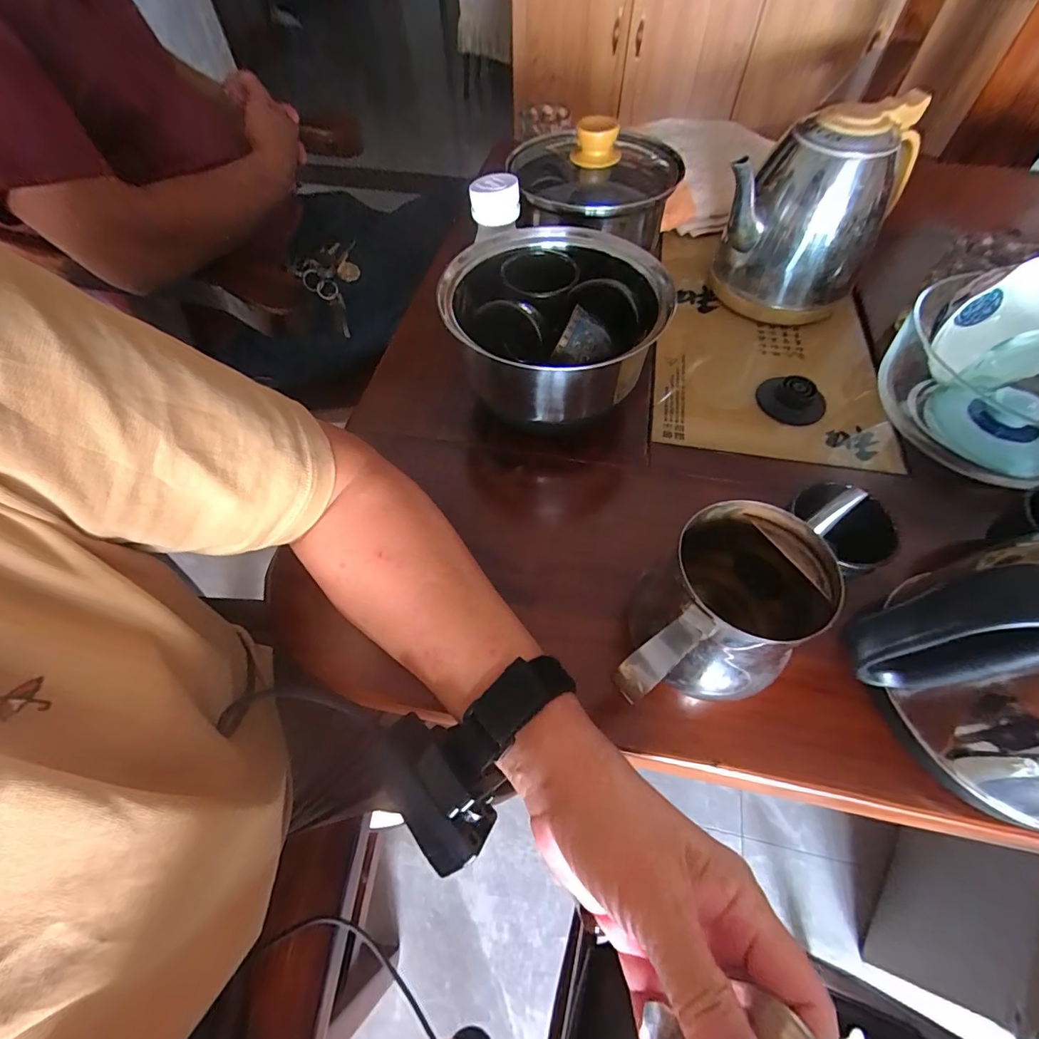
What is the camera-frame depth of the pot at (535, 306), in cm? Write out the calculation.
Edges: (437, 306), (676, 306)
Physical span across the line of sight ≈ 18.1 cm
Span in pixels = 676 - 437 = 239 px
Focal length ≈ 460 px
Depth = focal length × physical span / span in pixels = 460 × 18.1 / 239 = 34.8 cm
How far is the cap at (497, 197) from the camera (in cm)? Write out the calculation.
Edges: (494, 172), (494, 228)
Physical span across the line of sight ≈ 4.6 cm
Span in pixels = 228 - 172 = 56 px
Depth = focal length × physical span / span in pixels = 460 × 4.6 / 56 = 37.8 cm
